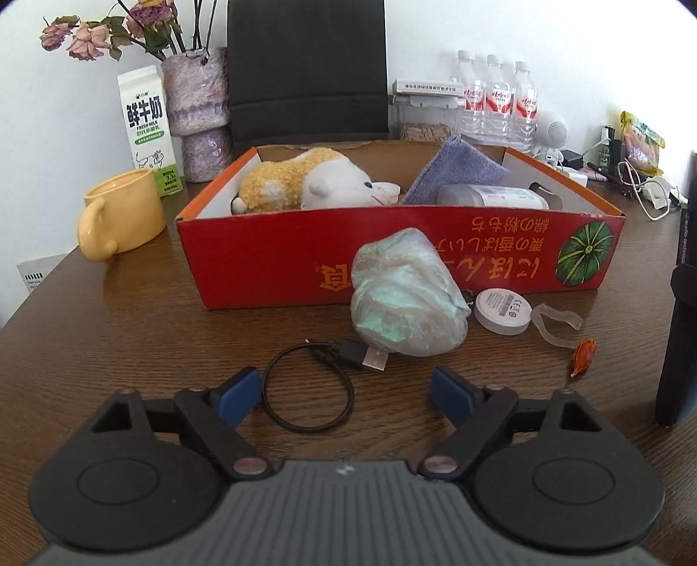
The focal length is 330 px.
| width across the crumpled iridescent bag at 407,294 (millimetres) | 54 |
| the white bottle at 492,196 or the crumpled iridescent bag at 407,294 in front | crumpled iridescent bag |
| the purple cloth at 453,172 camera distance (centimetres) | 20.1 |
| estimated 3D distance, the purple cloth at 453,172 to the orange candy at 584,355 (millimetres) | 146 |
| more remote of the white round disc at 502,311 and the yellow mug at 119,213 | yellow mug |
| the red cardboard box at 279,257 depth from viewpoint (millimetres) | 194 |
